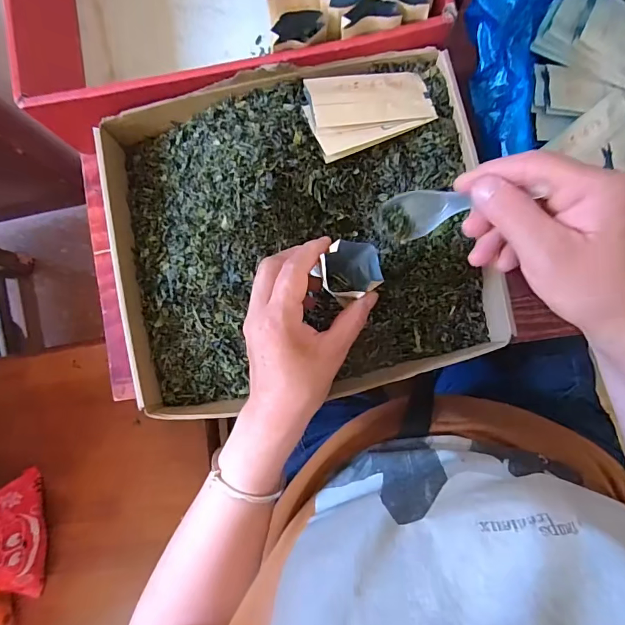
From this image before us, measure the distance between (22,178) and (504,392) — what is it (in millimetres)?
1142

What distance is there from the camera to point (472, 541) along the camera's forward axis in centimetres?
22.9

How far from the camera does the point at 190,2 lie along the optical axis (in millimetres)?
475

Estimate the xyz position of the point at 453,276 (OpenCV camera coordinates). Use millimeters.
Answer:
(129, -33, 381)

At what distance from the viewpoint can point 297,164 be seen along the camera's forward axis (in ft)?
1.168

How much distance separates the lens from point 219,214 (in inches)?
14.14

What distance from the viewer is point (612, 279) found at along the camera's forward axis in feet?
0.749

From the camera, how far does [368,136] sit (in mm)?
361

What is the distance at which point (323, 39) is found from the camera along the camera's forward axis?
14.22 inches

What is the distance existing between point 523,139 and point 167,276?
34.4 centimetres

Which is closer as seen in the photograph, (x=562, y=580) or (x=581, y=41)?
(x=562, y=580)

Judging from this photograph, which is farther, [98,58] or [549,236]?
[98,58]

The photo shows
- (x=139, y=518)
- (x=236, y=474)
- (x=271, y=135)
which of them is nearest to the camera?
(x=236, y=474)

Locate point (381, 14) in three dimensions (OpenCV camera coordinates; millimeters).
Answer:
(57, -250, 350)

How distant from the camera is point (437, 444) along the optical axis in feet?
1.151

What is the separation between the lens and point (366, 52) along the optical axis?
0.366 m

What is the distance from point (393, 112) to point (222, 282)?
21.2cm

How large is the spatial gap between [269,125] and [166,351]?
0.221m

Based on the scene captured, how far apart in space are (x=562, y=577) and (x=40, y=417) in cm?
65.4

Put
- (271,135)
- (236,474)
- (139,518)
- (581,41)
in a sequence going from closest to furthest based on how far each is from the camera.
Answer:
1. (236,474)
2. (271,135)
3. (581,41)
4. (139,518)

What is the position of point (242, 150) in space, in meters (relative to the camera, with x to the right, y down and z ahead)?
(-0.059, -0.137, 0.352)

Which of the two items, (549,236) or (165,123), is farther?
(165,123)

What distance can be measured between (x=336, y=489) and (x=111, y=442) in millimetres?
391
